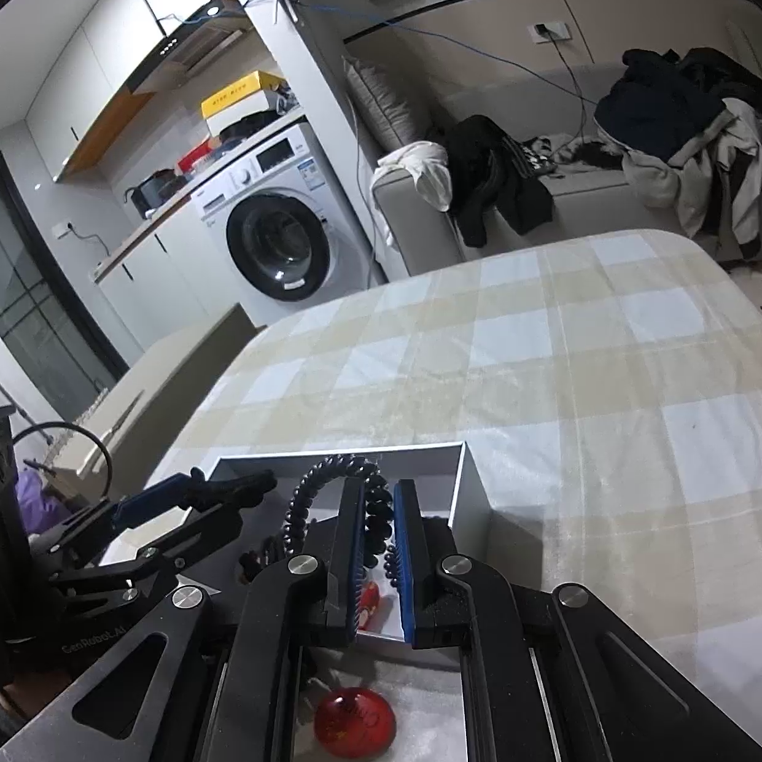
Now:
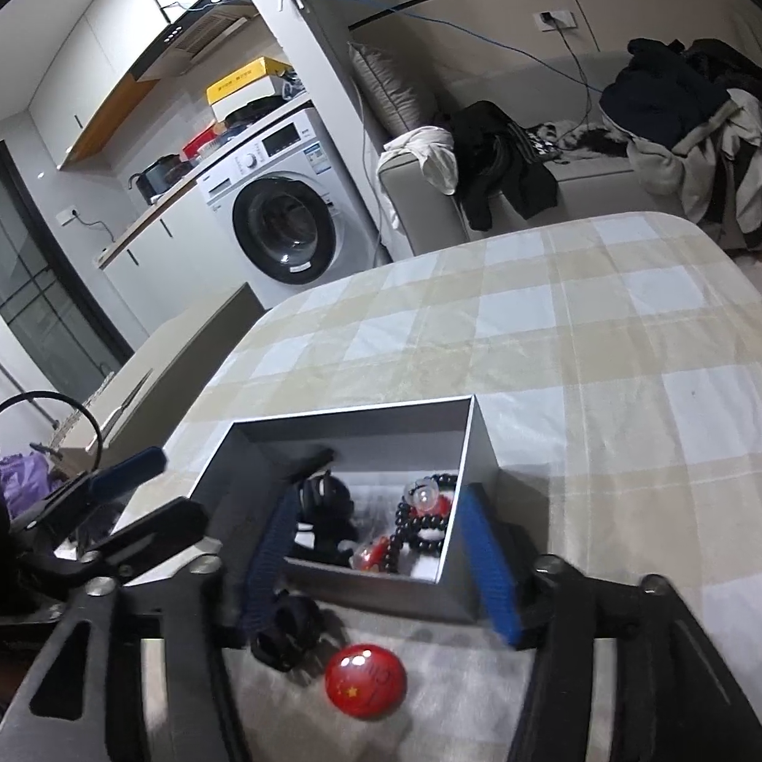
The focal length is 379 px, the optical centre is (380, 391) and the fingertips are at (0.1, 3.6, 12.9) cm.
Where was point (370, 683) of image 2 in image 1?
[359, 726]
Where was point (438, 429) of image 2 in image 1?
[428, 473]
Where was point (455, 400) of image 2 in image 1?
[445, 445]
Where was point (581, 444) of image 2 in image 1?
[576, 483]
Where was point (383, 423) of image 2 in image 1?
[372, 465]
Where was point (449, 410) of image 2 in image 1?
[440, 455]
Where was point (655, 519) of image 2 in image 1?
[651, 563]
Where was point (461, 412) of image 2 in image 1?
[452, 457]
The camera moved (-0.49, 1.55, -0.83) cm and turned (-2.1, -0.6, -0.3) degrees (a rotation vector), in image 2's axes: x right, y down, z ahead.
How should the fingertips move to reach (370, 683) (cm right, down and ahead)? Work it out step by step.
In image 1: (359, 726)
Lens distortion: too large to triangulate
Estimated depth ~ 14.6 cm
Right of the camera ~ -0.5 cm
Down from the camera ~ 14.4 cm
From the fingertips = (right, down, depth) - fingertips = (-0.5, 14.4, 14.6) - (0.1, 3.6, 12.9) = (-0.6, 10.8, 1.7) cm
Would the fingertips close on that exact spot? no
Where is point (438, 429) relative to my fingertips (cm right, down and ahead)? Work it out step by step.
In image 1: (428, 473)
Lens distortion: small
Corrected for the turn = (428, 473) rotated by (2.1, 0.6, 0.3) degrees = (431, 459)
Shift in y = 459 - 429 = 30 px
Pixels from centre = 459 - 391 = 68 px
Depth = (focal length * move down - pixels from centre * move ahead) / shift = (379 * 1.55 - 68 * (-0.83)) / 30 = (587.45 - (-56.44)) / 30 = 643.89 / 30 = 21.5 cm
Right of the camera = (x - centre x) * depth / focal length = (438 - 380) * 21.5 / 379 = 3.3 cm
Down from the camera = (y - centre y) * depth / focal length = (429 - 391) * 21.5 / 379 = 2.2 cm
From the fingertips = (right, down, depth) - fingertips = (3.3, 2.2, 21.5) - (0.1, 3.6, 12.9) = (3.2, -1.4, 8.6) cm
Would the fingertips close on that exact spot? no
